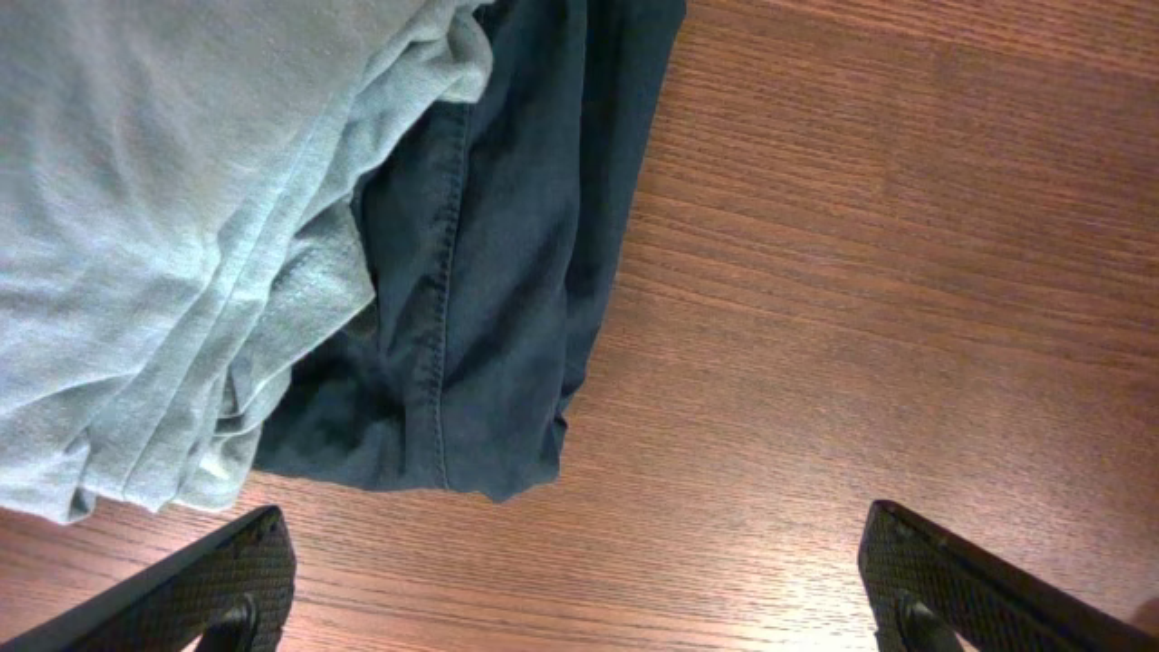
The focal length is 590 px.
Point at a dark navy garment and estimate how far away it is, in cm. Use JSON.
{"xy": [424, 401], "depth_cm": 18.3}
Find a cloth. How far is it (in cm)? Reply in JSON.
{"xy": [200, 124], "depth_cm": 12.0}
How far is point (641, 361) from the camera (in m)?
0.227
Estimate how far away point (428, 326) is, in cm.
17.9
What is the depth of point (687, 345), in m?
0.225
